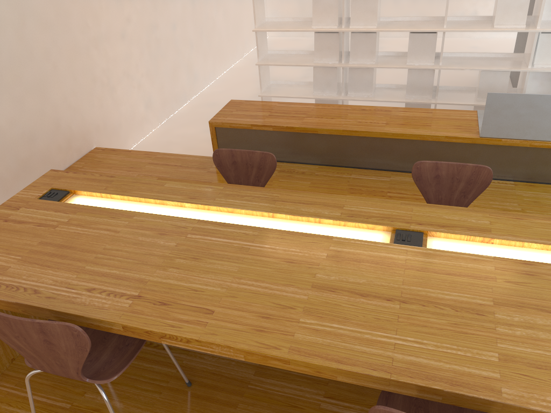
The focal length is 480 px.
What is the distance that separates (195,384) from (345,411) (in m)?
0.58

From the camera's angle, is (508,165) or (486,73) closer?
(508,165)

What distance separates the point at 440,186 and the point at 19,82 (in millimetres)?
3178

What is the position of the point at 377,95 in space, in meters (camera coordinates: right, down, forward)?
(1.01, -1.10, 4.74)

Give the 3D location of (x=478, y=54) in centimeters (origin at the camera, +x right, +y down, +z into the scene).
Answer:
(191, -144, 450)

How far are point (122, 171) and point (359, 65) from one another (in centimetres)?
240

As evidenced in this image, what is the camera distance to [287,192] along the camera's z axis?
8.07 feet

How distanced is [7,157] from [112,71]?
4.95ft

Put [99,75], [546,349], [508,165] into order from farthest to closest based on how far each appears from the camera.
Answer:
1. [99,75]
2. [508,165]
3. [546,349]

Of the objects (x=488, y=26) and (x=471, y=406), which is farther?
(x=488, y=26)

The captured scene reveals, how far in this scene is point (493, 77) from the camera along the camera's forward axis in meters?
4.34

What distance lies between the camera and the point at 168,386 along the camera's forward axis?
6.09 ft

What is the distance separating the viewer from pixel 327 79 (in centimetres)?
480

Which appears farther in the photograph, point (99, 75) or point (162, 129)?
point (162, 129)

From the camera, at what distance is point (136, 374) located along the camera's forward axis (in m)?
1.92

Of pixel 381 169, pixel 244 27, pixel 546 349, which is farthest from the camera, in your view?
pixel 244 27

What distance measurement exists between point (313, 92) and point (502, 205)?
230cm

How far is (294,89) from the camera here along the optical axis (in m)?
5.06

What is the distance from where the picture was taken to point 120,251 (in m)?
1.61

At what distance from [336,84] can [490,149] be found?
5.99 feet

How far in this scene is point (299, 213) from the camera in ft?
5.66

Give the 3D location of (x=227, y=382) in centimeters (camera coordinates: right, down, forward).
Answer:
(-19, 68, 186)

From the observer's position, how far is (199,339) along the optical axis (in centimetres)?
126
